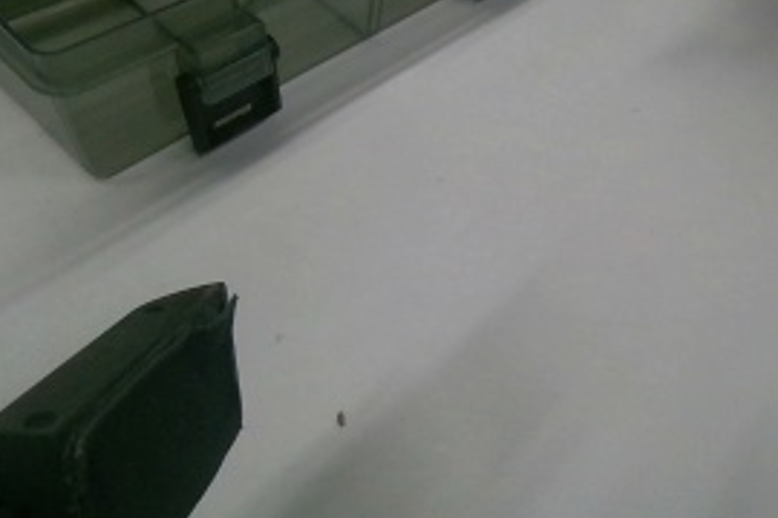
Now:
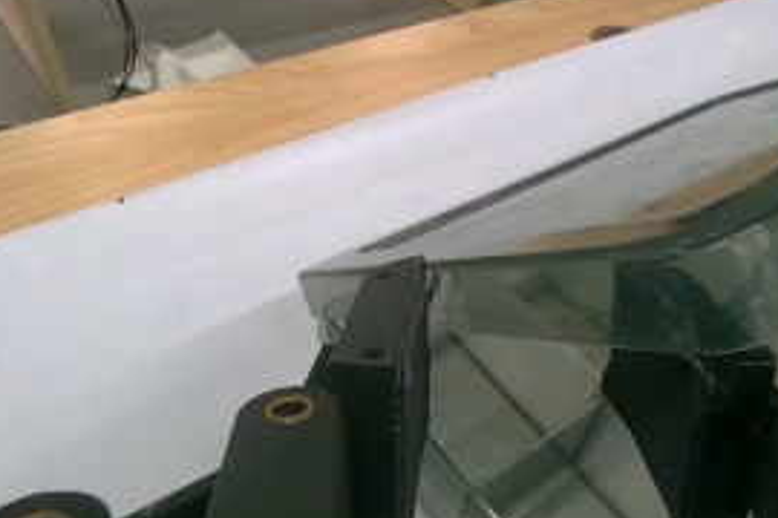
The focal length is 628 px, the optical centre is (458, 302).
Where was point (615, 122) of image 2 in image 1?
out of view
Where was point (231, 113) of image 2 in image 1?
out of view
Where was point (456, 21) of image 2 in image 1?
out of view
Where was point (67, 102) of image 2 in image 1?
out of view
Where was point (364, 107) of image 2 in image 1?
out of view
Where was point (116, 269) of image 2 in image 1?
out of view
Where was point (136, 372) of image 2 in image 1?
out of view
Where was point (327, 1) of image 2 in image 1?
out of view
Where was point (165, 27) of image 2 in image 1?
out of view
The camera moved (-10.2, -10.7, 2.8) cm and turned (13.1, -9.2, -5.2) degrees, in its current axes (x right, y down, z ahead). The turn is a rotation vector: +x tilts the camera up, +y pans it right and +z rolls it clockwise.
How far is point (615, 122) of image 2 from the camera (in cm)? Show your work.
Same point in image 1: out of view, so can't triangulate
Estimated depth ≈ 33.2 cm
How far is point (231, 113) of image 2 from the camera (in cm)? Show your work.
Same point in image 1: out of view, so can't triangulate
Estimated depth ≈ 32.9 cm
